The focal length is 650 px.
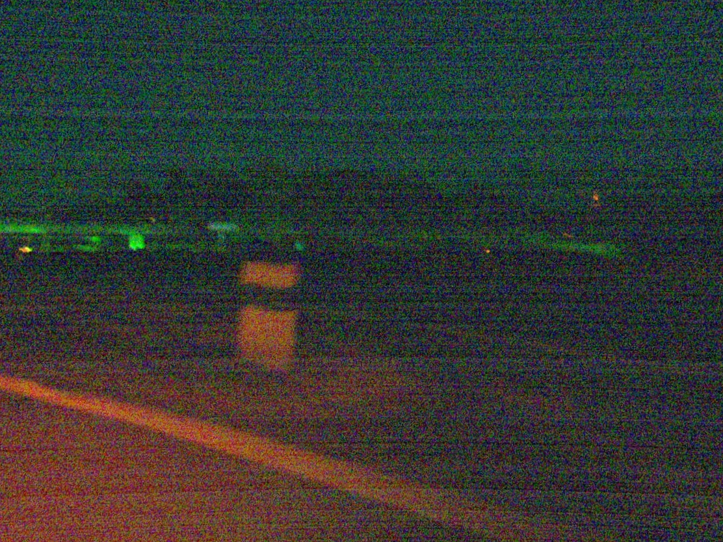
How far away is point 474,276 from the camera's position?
22021 mm

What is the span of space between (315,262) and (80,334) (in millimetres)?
21199

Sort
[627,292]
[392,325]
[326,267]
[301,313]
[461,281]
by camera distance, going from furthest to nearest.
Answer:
[326,267] → [461,281] → [627,292] → [301,313] → [392,325]

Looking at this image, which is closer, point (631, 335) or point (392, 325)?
point (631, 335)

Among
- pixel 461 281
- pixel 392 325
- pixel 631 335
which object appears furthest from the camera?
pixel 461 281

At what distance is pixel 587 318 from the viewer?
36.0 feet

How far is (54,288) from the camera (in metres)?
21.7

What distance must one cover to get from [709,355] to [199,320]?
7573 mm

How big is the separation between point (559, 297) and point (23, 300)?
14767mm

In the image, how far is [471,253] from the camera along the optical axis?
73.0 feet

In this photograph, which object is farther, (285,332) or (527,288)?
(527,288)

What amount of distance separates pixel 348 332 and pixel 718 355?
192 inches

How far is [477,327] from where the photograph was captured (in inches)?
402

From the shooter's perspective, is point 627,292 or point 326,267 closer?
point 627,292

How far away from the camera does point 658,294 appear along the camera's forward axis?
15.3 metres

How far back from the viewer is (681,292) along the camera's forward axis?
1498 cm

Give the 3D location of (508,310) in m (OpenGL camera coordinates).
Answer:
(2.90, -0.75, -12.71)

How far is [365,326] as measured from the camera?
10464 mm

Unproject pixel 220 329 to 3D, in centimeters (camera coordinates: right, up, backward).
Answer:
(-200, -81, -943)

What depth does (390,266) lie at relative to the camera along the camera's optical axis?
26.4 metres

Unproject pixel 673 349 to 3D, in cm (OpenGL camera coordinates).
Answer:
(375, -92, -768)

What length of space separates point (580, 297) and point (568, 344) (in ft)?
22.4

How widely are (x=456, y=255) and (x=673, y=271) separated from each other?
8.38 m
